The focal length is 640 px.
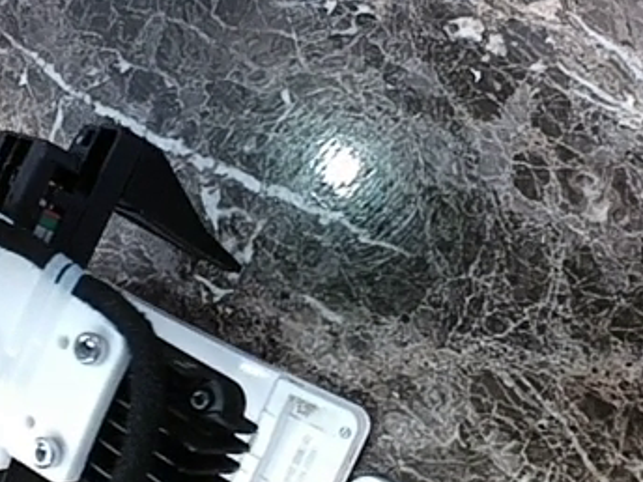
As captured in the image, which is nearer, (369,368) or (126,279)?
(369,368)

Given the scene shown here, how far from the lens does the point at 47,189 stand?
170 mm

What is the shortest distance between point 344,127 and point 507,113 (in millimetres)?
66

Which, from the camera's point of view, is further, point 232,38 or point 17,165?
point 232,38

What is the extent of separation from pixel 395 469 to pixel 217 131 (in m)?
0.159

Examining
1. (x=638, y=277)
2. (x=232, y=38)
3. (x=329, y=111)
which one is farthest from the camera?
(x=232, y=38)

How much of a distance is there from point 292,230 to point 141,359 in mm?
137

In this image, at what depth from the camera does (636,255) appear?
8.39 inches

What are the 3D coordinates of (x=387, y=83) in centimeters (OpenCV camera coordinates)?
(2.8, -6.5, 25.9)

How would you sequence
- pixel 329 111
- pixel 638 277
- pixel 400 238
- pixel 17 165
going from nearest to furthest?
pixel 17 165
pixel 638 277
pixel 400 238
pixel 329 111

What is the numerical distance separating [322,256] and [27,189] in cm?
11.9

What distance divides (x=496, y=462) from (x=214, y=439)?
12.4cm

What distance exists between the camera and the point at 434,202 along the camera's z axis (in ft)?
0.790

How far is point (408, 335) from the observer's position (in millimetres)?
231

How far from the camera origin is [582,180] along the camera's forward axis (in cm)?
22.6

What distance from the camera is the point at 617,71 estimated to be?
230 millimetres

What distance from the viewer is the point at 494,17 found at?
251 millimetres

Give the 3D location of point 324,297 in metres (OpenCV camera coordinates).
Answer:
(0.001, 0.022, 0.244)

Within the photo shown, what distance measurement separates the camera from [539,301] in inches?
8.68

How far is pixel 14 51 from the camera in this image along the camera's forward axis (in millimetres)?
335

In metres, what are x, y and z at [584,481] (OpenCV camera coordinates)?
(0.091, 0.084, 0.200)

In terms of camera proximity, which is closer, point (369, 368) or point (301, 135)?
point (369, 368)

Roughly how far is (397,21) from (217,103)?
0.088 metres
